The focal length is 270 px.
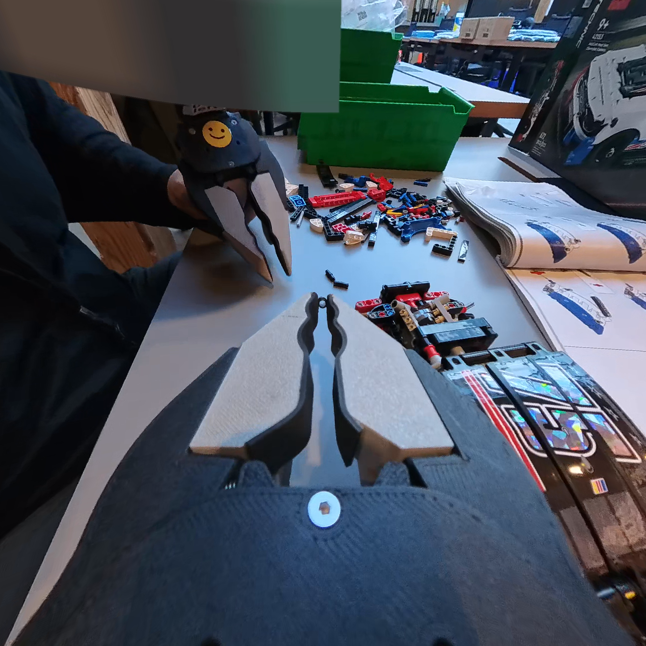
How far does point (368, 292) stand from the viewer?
0.284 meters

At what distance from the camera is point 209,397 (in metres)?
0.077

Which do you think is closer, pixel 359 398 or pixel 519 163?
pixel 359 398

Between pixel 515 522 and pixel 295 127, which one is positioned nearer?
pixel 515 522

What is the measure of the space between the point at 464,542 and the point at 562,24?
4.126m

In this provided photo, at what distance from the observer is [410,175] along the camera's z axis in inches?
20.15

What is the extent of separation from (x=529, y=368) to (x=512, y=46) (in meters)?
3.534

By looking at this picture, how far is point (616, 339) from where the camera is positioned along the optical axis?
243 mm

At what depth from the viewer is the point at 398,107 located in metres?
0.445

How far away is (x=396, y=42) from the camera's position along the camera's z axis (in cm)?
59.4

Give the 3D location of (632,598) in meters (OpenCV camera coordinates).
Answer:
(0.110, 0.098, 0.096)

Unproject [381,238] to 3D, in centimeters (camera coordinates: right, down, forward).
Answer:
(7.7, -11.2, 35.7)

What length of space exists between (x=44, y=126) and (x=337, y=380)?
0.424m

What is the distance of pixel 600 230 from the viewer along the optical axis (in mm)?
302

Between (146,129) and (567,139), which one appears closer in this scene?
(567,139)

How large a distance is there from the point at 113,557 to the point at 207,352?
7.52 inches

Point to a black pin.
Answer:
(322, 303)

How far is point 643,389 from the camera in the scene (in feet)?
0.694
